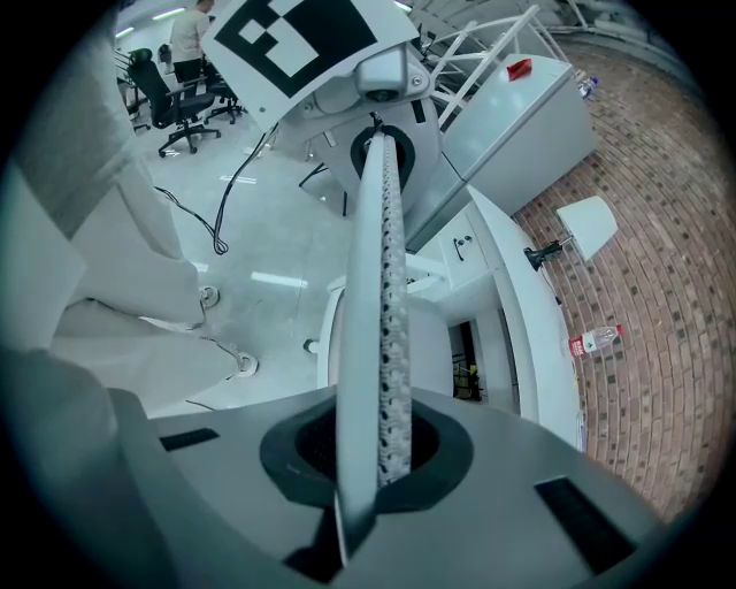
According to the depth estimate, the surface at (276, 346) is 74.1 centimeters from the camera.
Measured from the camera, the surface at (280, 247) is 92.7 centimeters away.
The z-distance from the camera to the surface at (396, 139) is 9.9 centimeters.
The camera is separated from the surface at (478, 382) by 101.6 centimeters.
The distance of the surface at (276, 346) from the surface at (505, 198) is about 154.2 centimeters.
